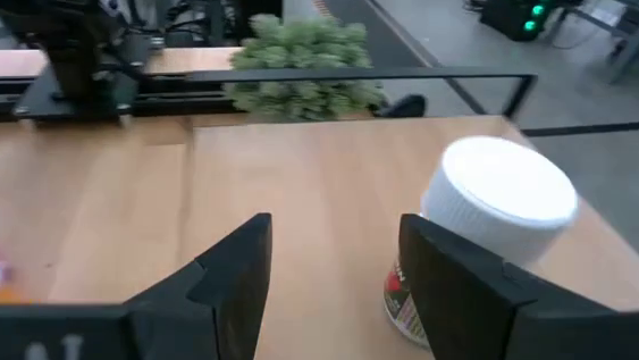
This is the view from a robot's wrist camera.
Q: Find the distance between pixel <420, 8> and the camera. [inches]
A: 111.1 in
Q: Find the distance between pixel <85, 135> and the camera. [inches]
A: 16.1 in
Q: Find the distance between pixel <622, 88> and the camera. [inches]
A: 82.9 in
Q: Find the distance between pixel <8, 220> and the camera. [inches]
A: 12.3 in
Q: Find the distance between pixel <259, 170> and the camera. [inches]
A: 7.3 in
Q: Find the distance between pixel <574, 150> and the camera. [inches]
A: 64.4 in
